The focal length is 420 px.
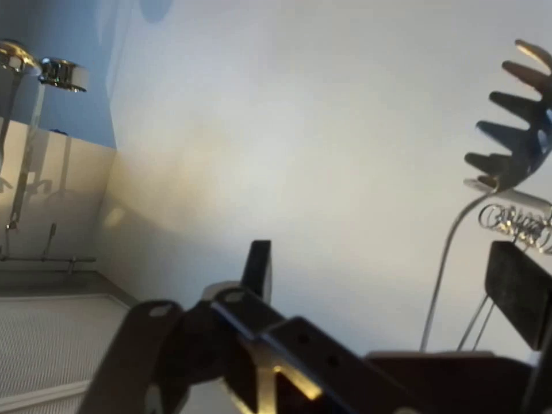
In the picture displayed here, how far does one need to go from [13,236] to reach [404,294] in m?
0.698

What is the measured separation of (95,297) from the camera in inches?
31.41

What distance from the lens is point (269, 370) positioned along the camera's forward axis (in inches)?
3.77

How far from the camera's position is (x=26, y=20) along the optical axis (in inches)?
44.70

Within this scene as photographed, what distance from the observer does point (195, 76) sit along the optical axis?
787 mm

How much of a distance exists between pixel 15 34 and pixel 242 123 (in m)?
0.833

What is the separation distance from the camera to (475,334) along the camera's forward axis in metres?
0.491

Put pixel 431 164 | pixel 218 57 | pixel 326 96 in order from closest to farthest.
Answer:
pixel 431 164 → pixel 326 96 → pixel 218 57

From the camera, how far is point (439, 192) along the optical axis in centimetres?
52.9

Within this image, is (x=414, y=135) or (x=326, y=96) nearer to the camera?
(x=414, y=135)

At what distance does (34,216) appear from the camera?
818 millimetres

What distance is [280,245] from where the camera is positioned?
0.661m

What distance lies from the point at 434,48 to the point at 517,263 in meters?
0.486

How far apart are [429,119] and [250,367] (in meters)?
0.510

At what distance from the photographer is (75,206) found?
2.871ft

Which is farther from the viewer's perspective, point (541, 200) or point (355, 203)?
point (355, 203)

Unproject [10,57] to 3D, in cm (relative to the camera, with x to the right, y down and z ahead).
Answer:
(-40.4, -22.8, 66.7)

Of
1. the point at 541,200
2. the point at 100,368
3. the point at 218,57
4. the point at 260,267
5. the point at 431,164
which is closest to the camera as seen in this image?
the point at 100,368

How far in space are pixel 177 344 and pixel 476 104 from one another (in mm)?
513

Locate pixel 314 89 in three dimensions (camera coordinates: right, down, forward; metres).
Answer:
(0.059, -0.181, 0.645)

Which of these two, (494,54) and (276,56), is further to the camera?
(276,56)

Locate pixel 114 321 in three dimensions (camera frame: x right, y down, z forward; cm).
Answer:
(-26.9, 19.2, 72.2)

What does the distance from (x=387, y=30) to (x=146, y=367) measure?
0.599 metres
